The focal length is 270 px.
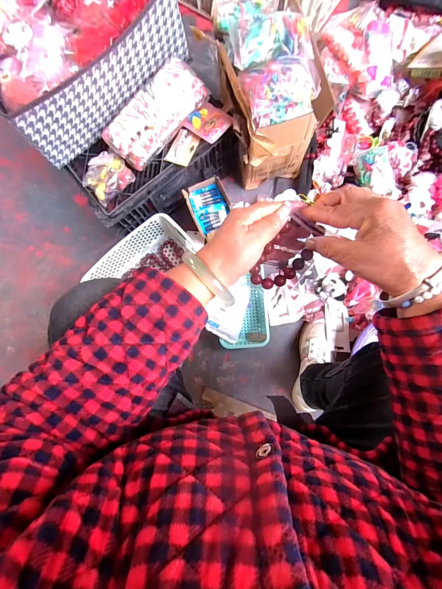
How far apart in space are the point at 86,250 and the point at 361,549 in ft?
2.810

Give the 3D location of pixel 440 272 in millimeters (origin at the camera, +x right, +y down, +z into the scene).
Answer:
(174, -17, 217)

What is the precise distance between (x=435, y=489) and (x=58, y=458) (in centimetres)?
31.8

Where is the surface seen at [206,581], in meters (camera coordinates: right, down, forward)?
(-0.007, 0.141, 0.134)

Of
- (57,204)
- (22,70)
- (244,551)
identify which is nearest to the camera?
(244,551)

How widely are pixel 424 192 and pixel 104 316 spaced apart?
2.732 ft

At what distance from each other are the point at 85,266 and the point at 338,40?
93.6 cm

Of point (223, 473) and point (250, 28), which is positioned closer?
point (223, 473)

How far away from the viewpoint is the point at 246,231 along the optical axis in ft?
0.875

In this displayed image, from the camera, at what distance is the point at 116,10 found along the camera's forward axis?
1.651 ft

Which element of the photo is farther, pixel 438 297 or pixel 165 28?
pixel 165 28

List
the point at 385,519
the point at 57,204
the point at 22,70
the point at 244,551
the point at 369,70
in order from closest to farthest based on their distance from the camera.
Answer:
the point at 244,551
the point at 385,519
the point at 22,70
the point at 369,70
the point at 57,204

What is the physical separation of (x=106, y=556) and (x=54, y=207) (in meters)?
0.916

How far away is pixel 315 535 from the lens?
0.166 metres

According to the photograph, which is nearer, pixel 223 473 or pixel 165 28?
pixel 223 473

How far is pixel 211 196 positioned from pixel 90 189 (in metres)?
0.283

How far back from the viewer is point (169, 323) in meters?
0.255

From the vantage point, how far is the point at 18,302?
0.814m

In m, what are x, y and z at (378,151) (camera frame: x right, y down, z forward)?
(0.414, -0.377, 0.724)

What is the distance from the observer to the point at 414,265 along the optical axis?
8.71 inches

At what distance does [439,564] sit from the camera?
15.8cm

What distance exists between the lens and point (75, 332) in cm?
25.9

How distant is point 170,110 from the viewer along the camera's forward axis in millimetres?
572
